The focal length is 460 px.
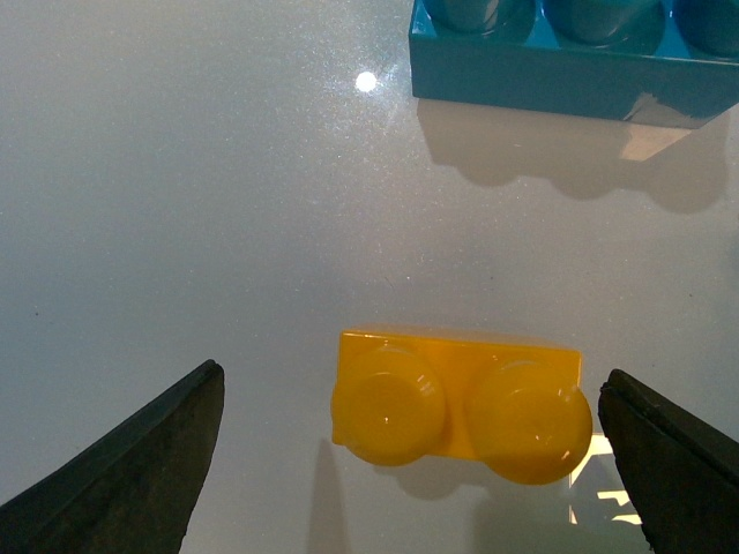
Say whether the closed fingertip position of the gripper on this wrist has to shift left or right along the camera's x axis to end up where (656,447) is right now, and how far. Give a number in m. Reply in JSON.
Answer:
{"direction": "right", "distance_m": 0.044}

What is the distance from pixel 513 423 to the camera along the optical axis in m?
0.097

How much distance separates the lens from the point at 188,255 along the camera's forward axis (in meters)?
0.171

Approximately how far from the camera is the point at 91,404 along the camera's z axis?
17.2 cm

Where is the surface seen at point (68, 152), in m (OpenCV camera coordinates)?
(-0.118, -0.052, 0.180)

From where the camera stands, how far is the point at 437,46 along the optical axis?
0.407 feet

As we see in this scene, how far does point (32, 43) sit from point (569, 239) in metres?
0.222

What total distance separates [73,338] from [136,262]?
38 millimetres

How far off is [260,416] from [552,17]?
15.0 centimetres

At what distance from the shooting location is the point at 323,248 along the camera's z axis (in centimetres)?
16.4

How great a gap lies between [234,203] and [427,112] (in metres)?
0.077

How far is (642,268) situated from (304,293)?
114 millimetres

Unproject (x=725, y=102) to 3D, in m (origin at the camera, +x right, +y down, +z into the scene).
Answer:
(0.100, -0.051, 0.128)

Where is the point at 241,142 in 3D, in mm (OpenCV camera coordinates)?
(-47, -52, 171)

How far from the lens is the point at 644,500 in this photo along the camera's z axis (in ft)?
0.285

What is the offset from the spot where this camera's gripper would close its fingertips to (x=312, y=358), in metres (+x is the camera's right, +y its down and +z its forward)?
(-0.029, 0.005, 0.060)

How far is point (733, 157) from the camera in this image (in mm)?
149

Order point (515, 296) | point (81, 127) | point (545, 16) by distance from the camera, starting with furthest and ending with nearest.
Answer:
point (81, 127) > point (515, 296) > point (545, 16)

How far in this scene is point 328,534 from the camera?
158mm

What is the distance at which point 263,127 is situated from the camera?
17.0cm

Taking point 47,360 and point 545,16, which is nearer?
point 545,16

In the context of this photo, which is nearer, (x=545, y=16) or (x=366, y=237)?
(x=545, y=16)

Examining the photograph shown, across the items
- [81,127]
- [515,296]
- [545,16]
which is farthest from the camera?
[81,127]

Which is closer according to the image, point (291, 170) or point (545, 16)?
point (545, 16)

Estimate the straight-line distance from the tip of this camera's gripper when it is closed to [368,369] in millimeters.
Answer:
9

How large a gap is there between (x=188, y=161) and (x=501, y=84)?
11.4cm

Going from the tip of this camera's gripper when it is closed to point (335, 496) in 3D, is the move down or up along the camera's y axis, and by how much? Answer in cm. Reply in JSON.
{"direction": "down", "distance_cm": 5.2}
